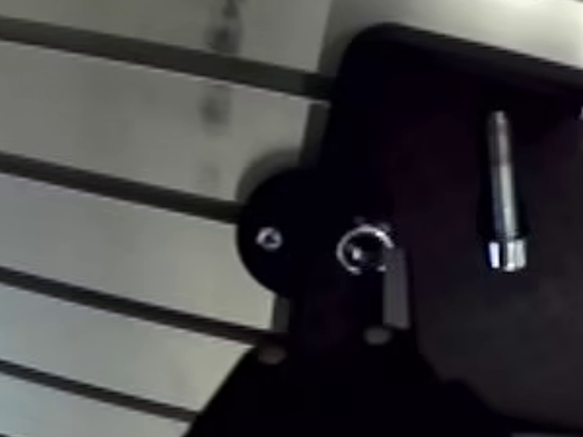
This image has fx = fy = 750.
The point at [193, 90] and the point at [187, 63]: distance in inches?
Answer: 0.3
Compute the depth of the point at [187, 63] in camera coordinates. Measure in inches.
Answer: 9.1
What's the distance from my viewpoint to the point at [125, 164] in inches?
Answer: 9.8
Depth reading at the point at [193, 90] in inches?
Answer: 9.2
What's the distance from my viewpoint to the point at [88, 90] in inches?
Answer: 9.4
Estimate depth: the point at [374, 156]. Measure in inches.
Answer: 9.0
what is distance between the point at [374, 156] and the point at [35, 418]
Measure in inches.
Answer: 7.9
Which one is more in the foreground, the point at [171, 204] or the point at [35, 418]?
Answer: point at [171, 204]
